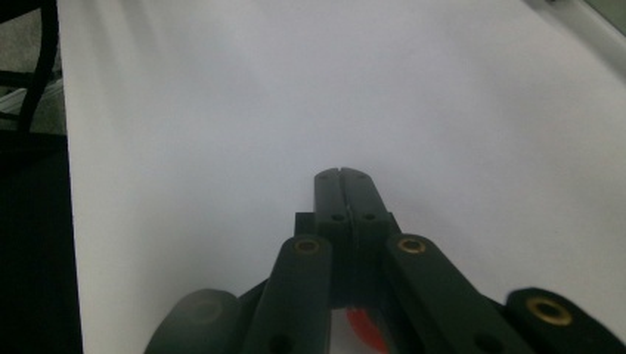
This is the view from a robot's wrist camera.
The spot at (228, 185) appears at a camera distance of 136 mm.
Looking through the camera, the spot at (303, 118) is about 141 mm away.
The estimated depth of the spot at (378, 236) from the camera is 76 mm.
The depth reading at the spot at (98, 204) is 142 mm.
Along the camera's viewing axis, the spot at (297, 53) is 155 mm out.
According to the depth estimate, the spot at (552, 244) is 109 mm from the camera.
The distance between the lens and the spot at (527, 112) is 127 mm.
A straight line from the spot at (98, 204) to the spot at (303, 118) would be 99 mm long.
